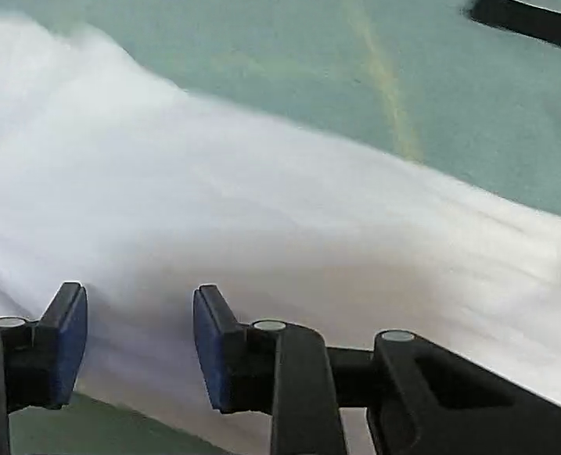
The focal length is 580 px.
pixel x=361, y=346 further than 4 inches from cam Yes
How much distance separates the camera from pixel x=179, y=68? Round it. 0.25 meters
